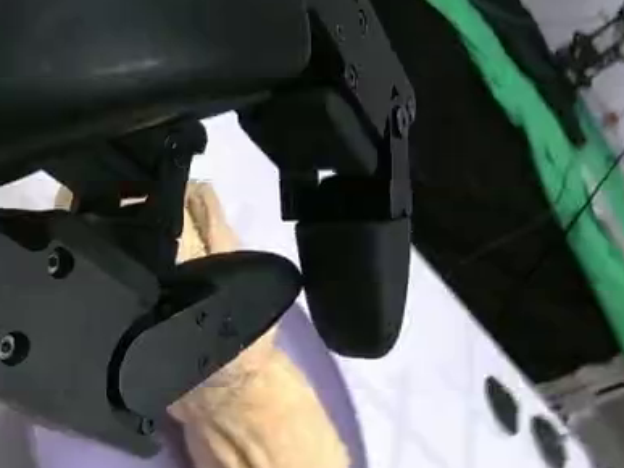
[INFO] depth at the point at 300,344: 36.5 cm
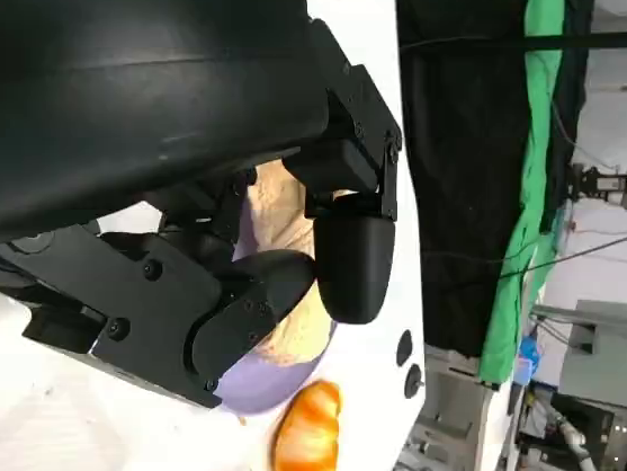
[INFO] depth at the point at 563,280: 182.0 cm
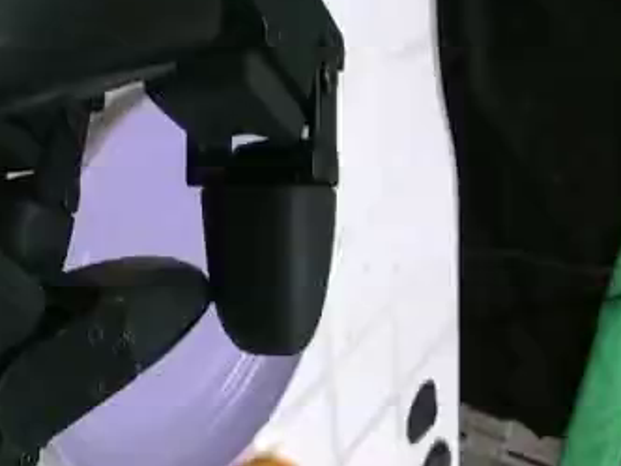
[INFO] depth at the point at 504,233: 94.8 cm
